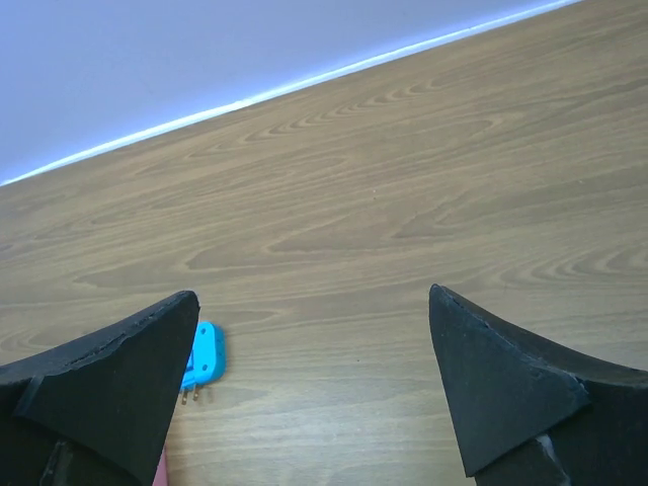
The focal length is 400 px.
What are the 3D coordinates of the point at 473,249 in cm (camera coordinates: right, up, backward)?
(12.3, -0.3, -33.4)

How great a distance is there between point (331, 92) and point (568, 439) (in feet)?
1.599

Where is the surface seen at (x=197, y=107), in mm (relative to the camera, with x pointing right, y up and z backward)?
(-189, 203, -588)

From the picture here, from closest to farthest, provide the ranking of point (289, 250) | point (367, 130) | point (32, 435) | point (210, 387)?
1. point (32, 435)
2. point (210, 387)
3. point (289, 250)
4. point (367, 130)

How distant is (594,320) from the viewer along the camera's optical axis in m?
0.276

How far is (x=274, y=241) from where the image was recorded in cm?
42.1

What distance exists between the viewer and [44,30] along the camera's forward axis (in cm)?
48.3

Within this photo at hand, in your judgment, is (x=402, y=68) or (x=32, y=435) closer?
(x=32, y=435)

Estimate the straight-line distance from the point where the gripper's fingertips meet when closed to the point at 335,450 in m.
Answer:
0.206

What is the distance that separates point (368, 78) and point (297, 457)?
41.2 centimetres

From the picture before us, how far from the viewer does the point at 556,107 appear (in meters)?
0.366

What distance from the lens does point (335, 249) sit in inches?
15.23

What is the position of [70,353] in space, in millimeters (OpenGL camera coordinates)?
(-56, -24, -87)

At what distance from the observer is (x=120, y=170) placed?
23.76 inches

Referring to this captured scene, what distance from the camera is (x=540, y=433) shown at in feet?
0.235

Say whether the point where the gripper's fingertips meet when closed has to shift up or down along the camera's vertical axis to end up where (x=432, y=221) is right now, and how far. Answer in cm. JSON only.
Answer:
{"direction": "up", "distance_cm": 4.1}

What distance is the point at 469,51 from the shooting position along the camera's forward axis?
0.440m

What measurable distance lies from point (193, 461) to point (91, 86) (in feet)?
1.677

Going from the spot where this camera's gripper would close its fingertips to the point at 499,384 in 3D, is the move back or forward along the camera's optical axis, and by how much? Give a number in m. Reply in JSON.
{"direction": "back", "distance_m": 0.061}

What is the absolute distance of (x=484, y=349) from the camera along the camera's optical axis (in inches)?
3.81

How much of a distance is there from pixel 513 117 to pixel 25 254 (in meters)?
0.685

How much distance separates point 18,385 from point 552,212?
352mm

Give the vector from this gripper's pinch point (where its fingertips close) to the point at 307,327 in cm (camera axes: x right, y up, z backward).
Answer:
(-1.2, -5.4, -21.1)

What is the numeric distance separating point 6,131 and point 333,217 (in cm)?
59.9

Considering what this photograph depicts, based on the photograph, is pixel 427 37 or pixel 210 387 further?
pixel 427 37

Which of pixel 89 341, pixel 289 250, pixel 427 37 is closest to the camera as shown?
pixel 89 341

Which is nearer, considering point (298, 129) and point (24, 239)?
point (298, 129)
